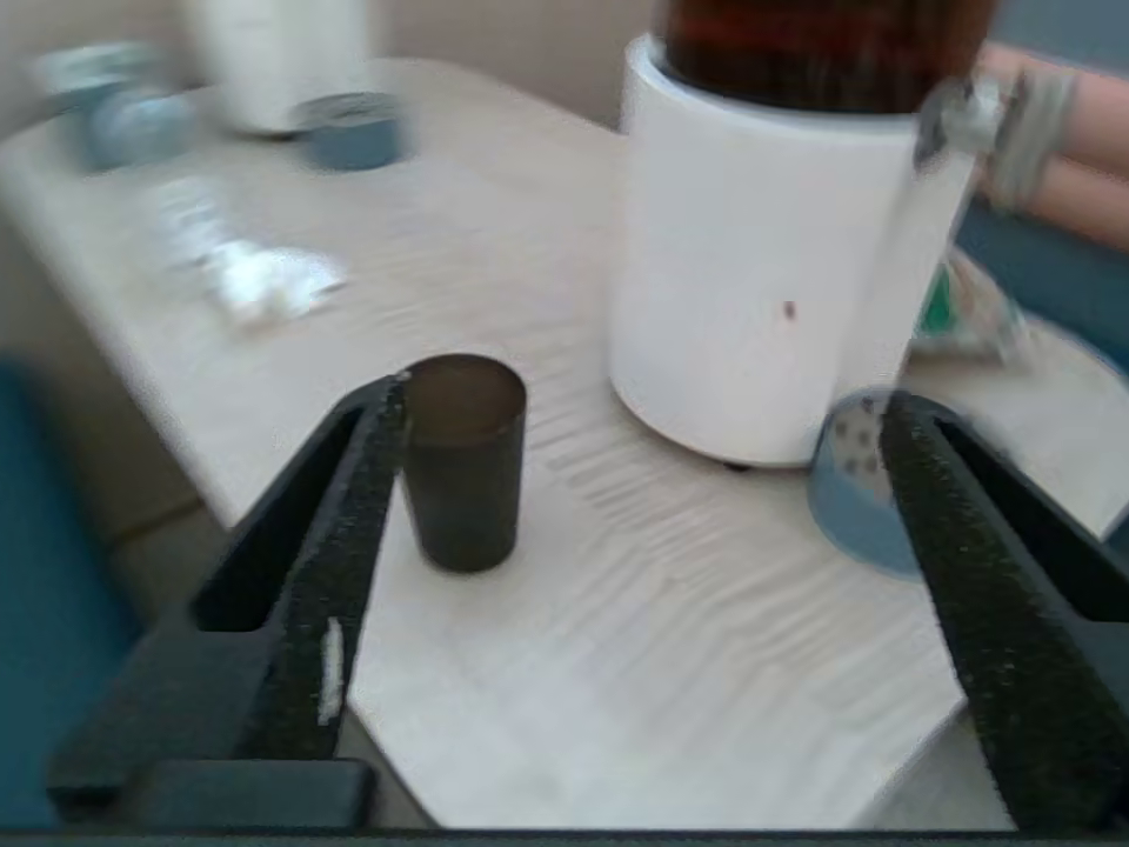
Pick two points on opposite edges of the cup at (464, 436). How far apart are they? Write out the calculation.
True size ≈ 13.3 cm
Endpoints: (461, 572), (467, 354)
Size in pixels = √((467 − 461)² + (572 − 354)²) = 218 px
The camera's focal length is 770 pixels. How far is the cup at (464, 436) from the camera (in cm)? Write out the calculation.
Distance = focal length × true size / size in pixels = 770 × 13.3 / 218 = 47.0 cm
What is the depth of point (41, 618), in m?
0.785
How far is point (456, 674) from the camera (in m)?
0.425
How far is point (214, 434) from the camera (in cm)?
57.3
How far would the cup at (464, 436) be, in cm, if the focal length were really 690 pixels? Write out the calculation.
Distance = focal length × true size / size in pixels = 690 × 13.3 / 218 = 42.1 cm
